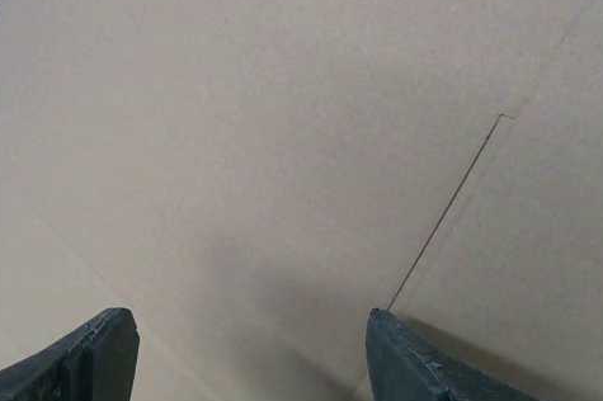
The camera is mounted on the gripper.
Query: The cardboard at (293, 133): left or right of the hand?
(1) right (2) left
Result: (1)
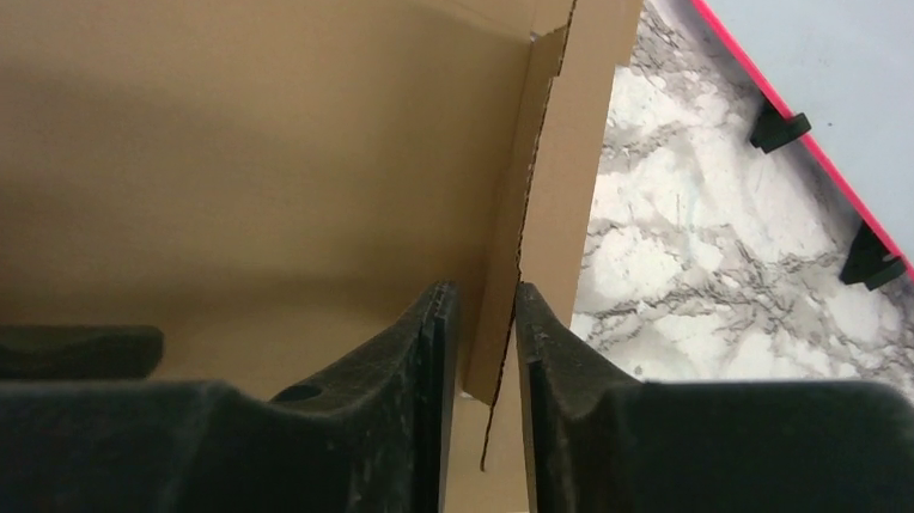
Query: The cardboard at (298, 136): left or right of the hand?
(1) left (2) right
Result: (1)
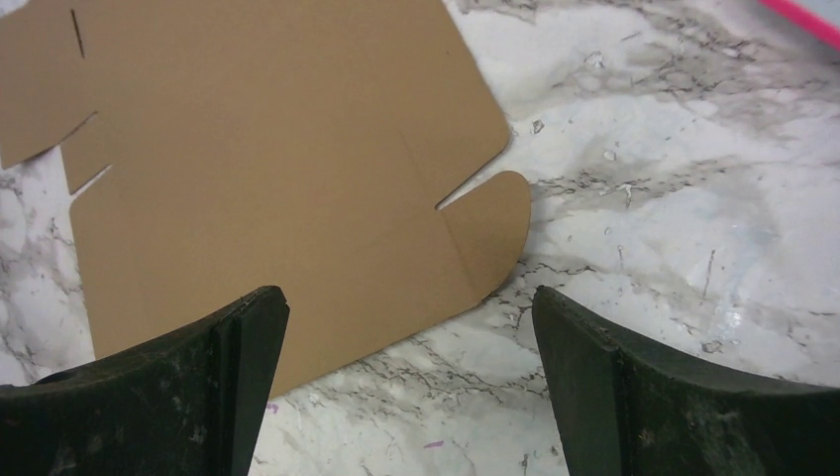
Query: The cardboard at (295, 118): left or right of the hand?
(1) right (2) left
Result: (2)
